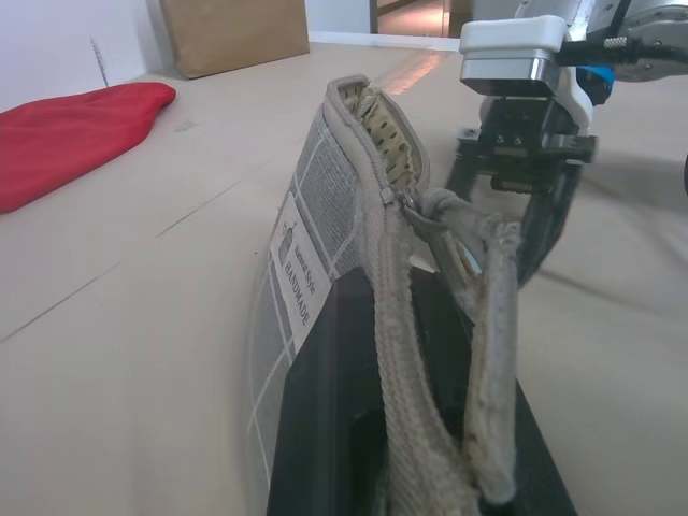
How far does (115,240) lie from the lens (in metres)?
0.296

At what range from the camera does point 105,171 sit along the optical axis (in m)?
0.393

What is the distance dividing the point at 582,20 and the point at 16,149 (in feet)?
1.499

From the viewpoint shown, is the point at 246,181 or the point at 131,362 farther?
the point at 246,181

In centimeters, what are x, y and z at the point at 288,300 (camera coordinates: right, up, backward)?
(-1.8, -1.4, -13.8)

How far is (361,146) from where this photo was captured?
0.110 metres

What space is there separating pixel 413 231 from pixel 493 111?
0.162 metres

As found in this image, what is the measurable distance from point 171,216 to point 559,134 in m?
0.259

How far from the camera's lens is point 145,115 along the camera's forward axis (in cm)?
47.2

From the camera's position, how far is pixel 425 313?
66mm

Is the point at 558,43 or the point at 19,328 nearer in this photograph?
the point at 558,43

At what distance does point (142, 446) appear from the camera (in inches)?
6.60

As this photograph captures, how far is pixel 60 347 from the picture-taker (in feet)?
0.714

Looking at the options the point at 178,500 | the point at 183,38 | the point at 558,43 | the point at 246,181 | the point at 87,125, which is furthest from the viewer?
the point at 183,38

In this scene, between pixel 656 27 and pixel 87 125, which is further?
pixel 87 125

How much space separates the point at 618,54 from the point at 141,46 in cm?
68.1

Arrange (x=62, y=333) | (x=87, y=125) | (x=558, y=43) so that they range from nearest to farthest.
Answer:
(x=558, y=43) < (x=62, y=333) < (x=87, y=125)

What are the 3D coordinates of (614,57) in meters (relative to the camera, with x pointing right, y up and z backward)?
(0.116, 0.087, -0.182)

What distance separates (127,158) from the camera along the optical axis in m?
0.415

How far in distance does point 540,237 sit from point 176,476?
0.641 ft

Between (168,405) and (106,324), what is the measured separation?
75mm

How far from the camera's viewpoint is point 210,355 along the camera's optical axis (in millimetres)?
203

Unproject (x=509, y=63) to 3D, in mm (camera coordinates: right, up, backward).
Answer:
(73, 86, -188)
